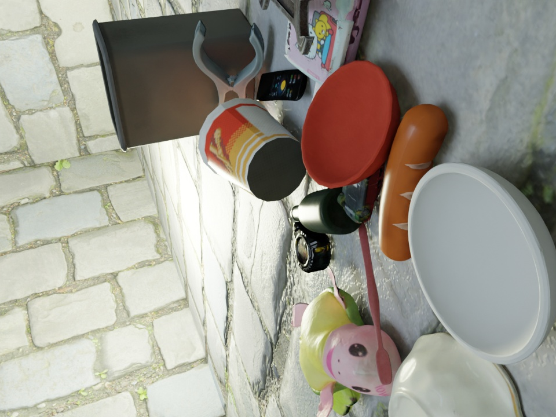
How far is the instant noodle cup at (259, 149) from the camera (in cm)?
75.0
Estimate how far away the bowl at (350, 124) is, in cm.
50.4
